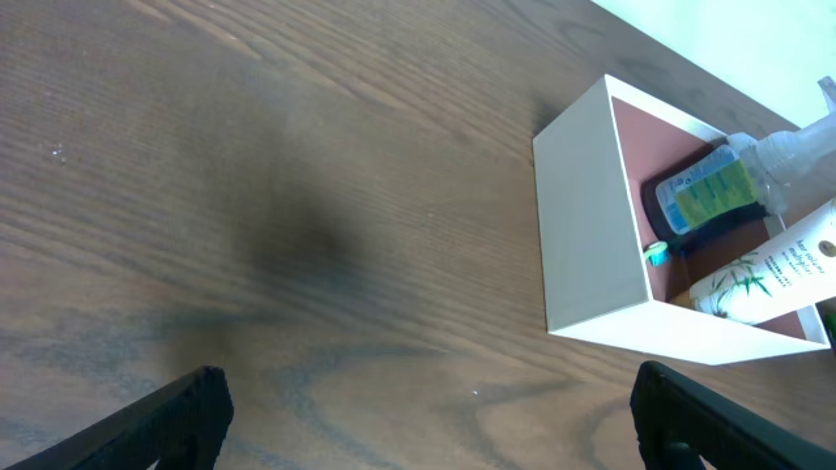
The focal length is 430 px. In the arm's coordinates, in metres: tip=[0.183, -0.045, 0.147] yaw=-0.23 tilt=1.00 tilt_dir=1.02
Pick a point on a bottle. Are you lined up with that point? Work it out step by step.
Bottle: at (703, 197)
Going straight down, the gripper lands at: (285, 420)
Error right in the picture ≈ 0.323 m
Error up in the picture ≈ 0.188 m
Picture right, in the arm's axes = (cos(yaw), sin(yaw)) = (cos(-0.23), sin(-0.23)) = (0.974, -0.228)
Picture up, in the arm's axes = (-sin(yaw), cos(yaw)) = (0.228, 0.974)
Move = error right × picture right + error up × picture up = 0.323 × (0.974, -0.228) + 0.188 × (0.228, 0.974) = (0.357, 0.109) m
Goal = tip + move = (0.183, -0.045) + (0.357, 0.109) = (0.540, 0.064) m
Distance to move = √(0.357² + 0.109²) = 0.373 m
Lined up (within 0.02 m)? 0.373 ≥ 0.02, so no
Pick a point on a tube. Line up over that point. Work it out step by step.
Tube: at (779, 280)
Going straight down, the gripper lands at: (285, 420)
Error right in the picture ≈ 0.312 m
Error up in the picture ≈ 0.096 m
Picture right, in the arm's axes = (cos(yaw), sin(yaw)) = (cos(-0.23), sin(-0.23)) = (0.974, -0.228)
Picture up, in the arm's axes = (-sin(yaw), cos(yaw)) = (0.228, 0.974)
Move = error right × picture right + error up × picture up = 0.312 × (0.974, -0.228) + 0.096 × (0.228, 0.974) = (0.326, 0.022) m
Goal = tip + move = (0.183, -0.045) + (0.326, 0.022) = (0.509, -0.023) m
Distance to move = √(0.326² + 0.022²) = 0.327 m
Already lined up (within 0.02 m)? 0.327 ≥ 0.02, so no
